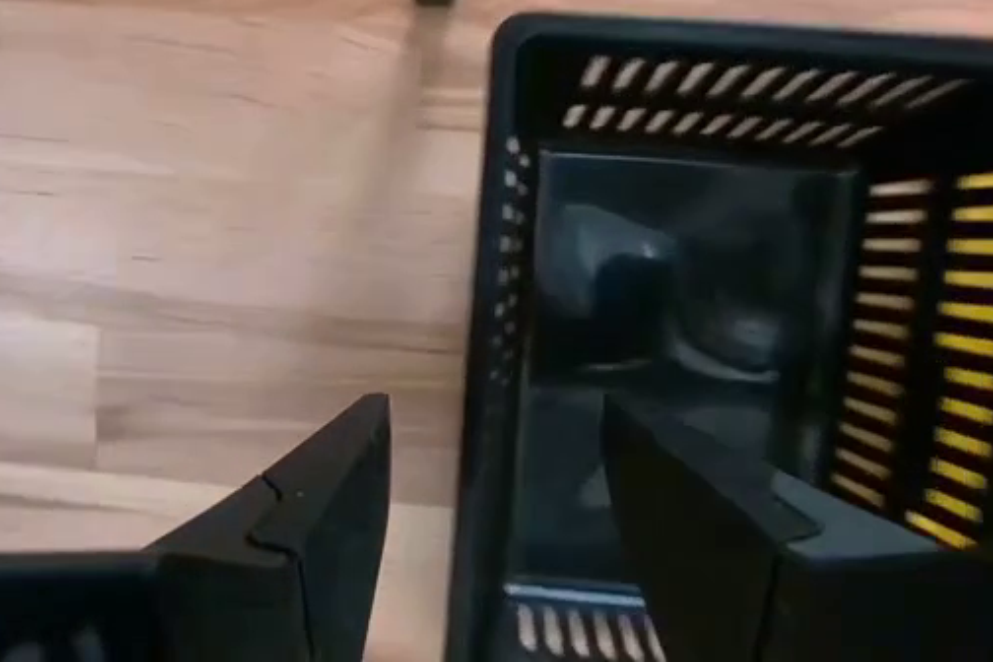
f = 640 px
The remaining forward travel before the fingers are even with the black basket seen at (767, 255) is 7.1 centimeters.
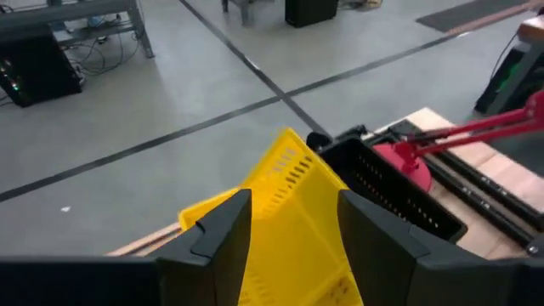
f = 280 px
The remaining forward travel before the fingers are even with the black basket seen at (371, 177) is 20.7 centimeters.
